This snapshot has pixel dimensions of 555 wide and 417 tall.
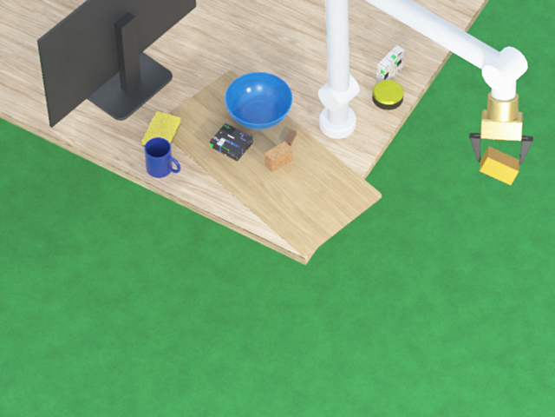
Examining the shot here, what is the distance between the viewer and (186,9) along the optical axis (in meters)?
5.42

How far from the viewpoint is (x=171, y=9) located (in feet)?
17.59

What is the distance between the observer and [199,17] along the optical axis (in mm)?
5547

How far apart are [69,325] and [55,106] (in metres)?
0.94

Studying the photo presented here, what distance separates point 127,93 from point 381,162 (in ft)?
3.75

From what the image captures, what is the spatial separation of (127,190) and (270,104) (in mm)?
955

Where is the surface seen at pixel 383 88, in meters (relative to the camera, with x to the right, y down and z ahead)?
(0.290, -0.327, 5.354)

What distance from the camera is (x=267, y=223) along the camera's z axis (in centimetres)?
513.0

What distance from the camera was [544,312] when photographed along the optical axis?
5904 millimetres

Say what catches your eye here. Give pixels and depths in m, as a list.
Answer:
- can (388,95): 5.340 m
- block (499,165): 4.834 m

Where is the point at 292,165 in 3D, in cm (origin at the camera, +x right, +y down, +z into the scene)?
(4.0, -11.5, 524.1)

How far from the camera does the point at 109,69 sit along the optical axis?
5.28m

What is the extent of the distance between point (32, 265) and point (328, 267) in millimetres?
903

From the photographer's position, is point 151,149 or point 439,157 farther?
point 439,157

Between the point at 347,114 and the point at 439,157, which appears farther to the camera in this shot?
the point at 439,157

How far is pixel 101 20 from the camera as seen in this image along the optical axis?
5.10 meters

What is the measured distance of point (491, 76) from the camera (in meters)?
4.72

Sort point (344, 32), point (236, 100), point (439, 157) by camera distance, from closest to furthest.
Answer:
1. point (344, 32)
2. point (236, 100)
3. point (439, 157)
